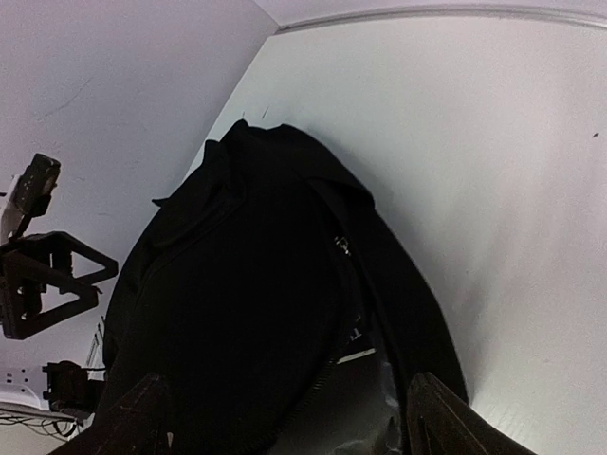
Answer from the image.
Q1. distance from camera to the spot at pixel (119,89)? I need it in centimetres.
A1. 49.0 cm

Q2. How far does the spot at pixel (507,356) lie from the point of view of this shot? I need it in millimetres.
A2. 193 mm

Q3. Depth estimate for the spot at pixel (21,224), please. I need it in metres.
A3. 0.219 m

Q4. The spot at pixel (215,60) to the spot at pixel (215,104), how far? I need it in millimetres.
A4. 93 mm

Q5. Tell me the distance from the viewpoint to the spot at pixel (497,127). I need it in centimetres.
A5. 25.2 cm

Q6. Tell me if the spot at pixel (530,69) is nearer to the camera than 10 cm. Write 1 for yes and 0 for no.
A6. 0

